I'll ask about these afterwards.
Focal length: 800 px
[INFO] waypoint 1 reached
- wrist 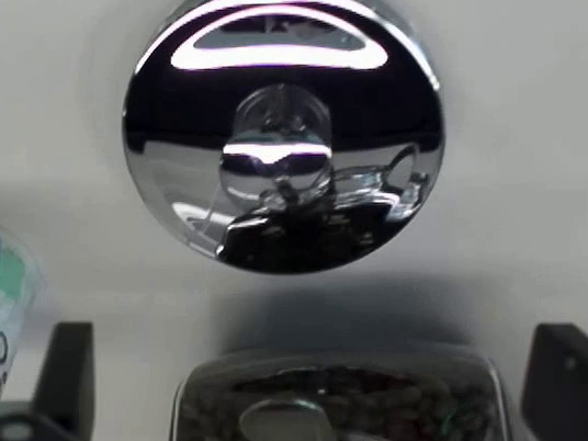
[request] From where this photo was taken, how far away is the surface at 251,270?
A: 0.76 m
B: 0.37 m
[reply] B: 0.37 m
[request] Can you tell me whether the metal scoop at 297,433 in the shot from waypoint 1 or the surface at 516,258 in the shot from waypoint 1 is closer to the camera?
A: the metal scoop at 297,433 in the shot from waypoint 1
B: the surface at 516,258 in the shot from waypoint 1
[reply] A: the metal scoop at 297,433 in the shot from waypoint 1
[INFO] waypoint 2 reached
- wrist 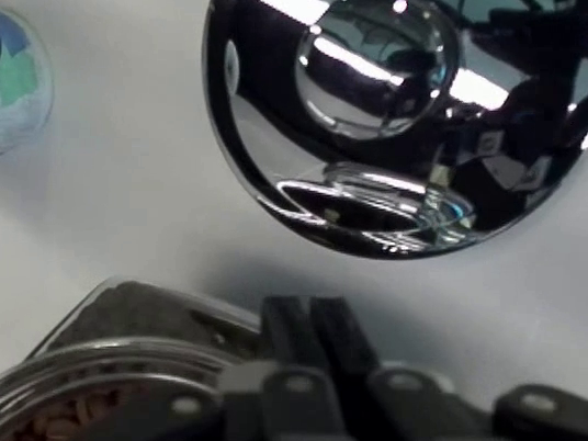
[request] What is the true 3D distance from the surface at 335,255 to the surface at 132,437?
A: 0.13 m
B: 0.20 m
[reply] B: 0.20 m
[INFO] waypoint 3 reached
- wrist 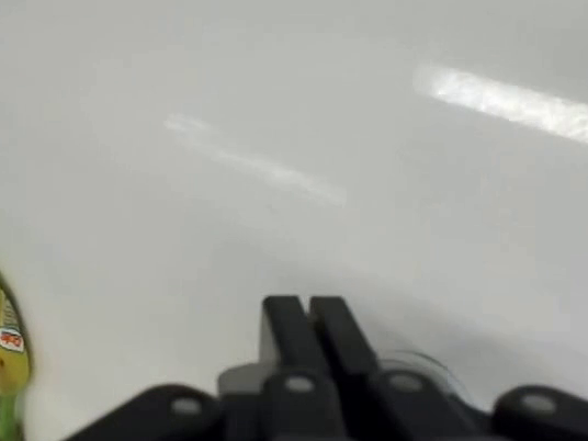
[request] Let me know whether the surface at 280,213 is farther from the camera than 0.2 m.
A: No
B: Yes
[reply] B: Yes
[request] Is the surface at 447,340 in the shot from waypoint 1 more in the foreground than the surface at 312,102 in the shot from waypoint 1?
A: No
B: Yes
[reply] A: No
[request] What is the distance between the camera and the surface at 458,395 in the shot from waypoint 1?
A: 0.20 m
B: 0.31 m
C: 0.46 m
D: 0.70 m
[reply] B: 0.31 m
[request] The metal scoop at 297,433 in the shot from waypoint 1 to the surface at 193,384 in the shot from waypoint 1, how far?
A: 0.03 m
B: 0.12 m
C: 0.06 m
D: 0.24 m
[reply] C: 0.06 m
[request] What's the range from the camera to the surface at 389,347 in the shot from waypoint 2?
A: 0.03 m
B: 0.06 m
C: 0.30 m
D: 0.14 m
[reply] C: 0.30 m
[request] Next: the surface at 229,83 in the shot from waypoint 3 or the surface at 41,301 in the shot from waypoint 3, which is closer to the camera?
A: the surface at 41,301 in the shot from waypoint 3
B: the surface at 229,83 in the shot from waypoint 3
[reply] B: the surface at 229,83 in the shot from waypoint 3
